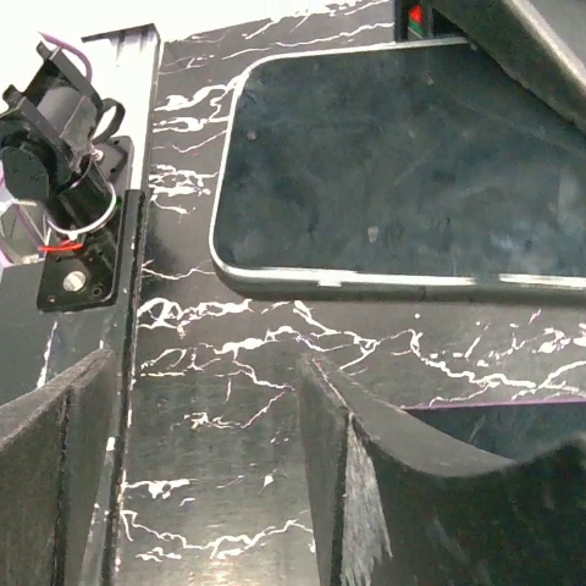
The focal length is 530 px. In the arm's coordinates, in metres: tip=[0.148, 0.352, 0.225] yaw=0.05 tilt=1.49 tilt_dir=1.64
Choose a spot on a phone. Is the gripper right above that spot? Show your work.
Phone: pixel (415, 183)
Spot straight below the gripper: (292, 521)
Offset right in the image ~ 0.061 m
Offset up in the image ~ 0.028 m
Image right, in the arm's axes = (cos(yaw), sin(yaw)) = (cos(0.05), sin(0.05)) = (0.999, 0.050)
Image up, in the arm's axes = (-sin(yaw), cos(yaw)) = (-0.050, 0.999)
Move = offset right * image right + offset up * image up = 0.061 * (0.999, 0.050) + 0.028 * (-0.050, 0.999) = (0.060, 0.031) m
New position = tip + move = (0.148, 0.352) + (0.060, 0.031) = (0.208, 0.383) m
Length of the move = sqrt(0.060**2 + 0.031**2) = 0.068 m
Lined up (within 0.02 m)? 0.068 >= 0.02, so no
